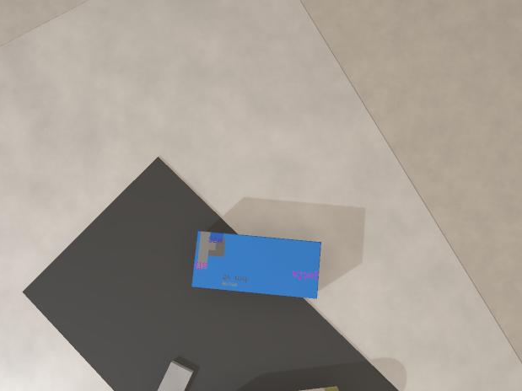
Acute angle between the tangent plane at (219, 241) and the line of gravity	90 degrees
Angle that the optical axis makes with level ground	82 degrees
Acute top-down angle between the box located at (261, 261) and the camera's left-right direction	5 degrees
